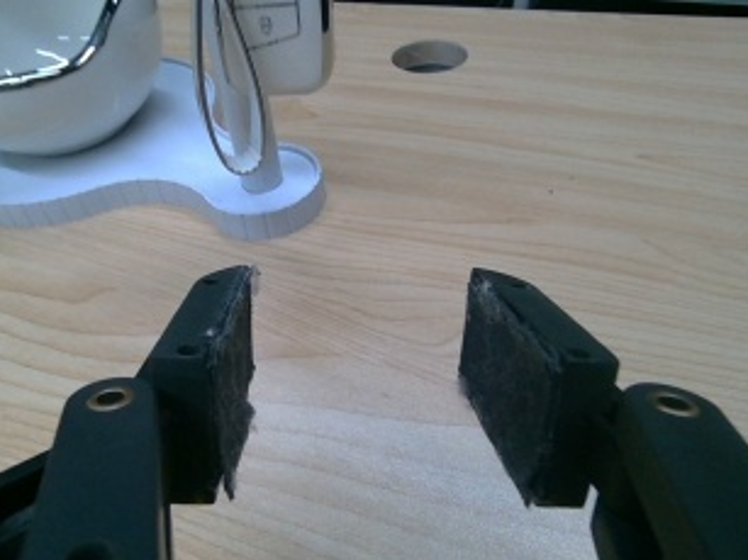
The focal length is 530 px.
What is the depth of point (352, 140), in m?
0.294
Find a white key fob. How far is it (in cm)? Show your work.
Position in the image: (281, 45)
Edge pixels: (249, 47), (330, 47)
Apparent size = 330 - 249 = 81 px
Physical size ≈ 2.7 cm
Depth = focal length × physical size / apparent size = 530 × 2.7 / 81 = 17.7 cm
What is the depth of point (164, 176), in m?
0.268
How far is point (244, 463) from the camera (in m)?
0.172
